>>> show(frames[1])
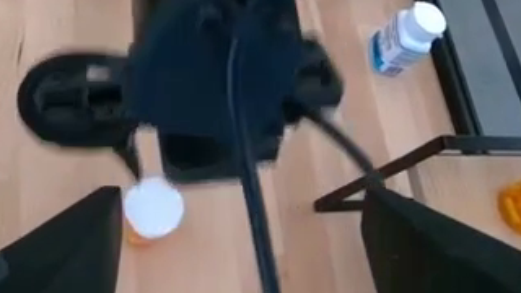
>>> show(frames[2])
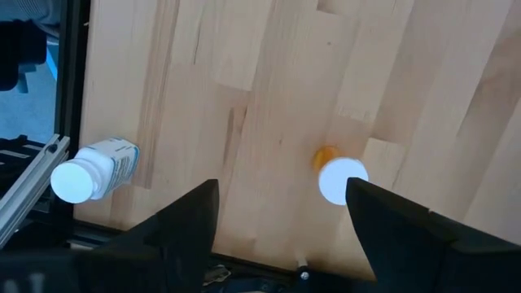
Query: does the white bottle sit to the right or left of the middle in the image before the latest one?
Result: Right
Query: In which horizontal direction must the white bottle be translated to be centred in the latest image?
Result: Right
